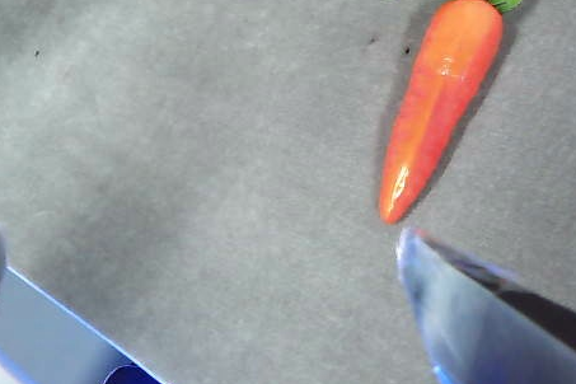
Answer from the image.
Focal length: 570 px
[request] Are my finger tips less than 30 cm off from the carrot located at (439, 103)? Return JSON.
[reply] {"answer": true}
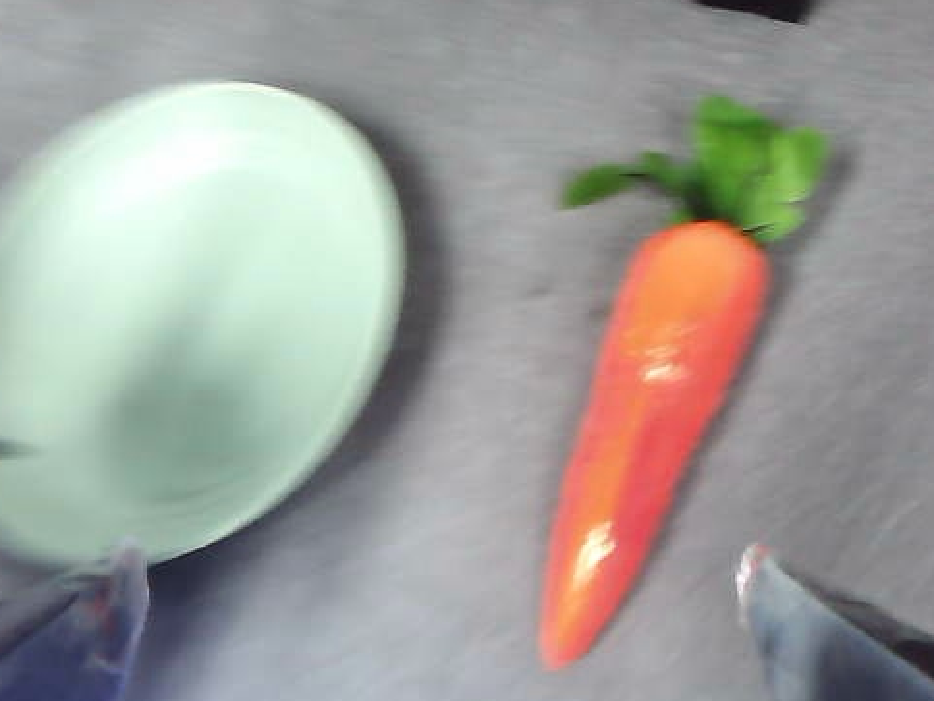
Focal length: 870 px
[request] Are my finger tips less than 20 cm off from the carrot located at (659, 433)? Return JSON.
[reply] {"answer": true}
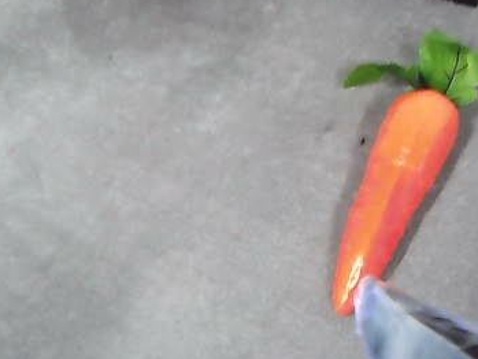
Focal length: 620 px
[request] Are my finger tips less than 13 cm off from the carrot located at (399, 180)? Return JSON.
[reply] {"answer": false}
